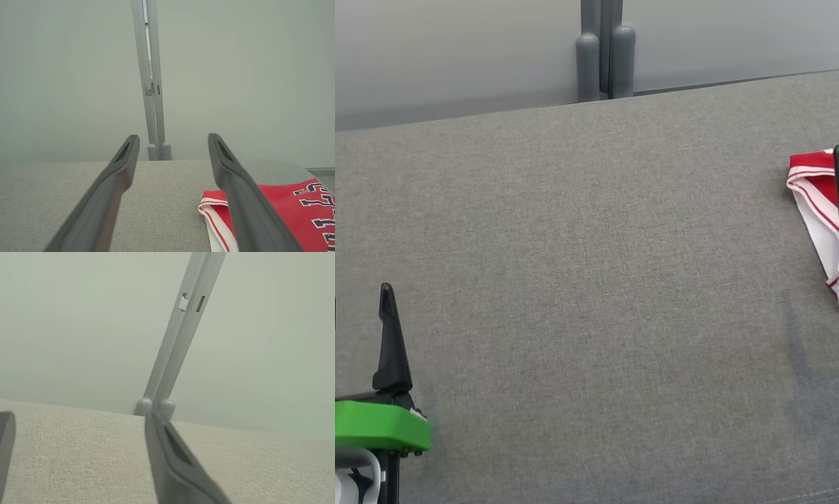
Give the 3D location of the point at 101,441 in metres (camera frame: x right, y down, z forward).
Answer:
(-0.076, 0.074, 0.378)

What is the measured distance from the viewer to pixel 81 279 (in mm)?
549

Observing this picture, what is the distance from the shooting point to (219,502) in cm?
8.1

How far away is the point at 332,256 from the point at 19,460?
0.667 meters

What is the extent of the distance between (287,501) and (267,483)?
0.028m

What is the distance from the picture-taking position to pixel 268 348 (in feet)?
2.509

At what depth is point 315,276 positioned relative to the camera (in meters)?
0.713

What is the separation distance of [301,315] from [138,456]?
51.6 centimetres

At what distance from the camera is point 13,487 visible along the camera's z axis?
26.5cm

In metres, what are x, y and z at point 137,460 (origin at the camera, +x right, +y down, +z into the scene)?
(-0.032, 0.093, 0.371)

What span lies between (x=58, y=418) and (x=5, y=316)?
26.3cm

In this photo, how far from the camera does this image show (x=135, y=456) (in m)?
0.374

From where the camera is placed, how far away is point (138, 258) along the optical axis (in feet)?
1.857

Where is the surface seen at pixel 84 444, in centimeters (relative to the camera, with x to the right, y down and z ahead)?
(-9.3, 7.5, 36.3)

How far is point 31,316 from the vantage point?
55.4 cm

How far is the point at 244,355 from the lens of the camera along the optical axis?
2.481 feet
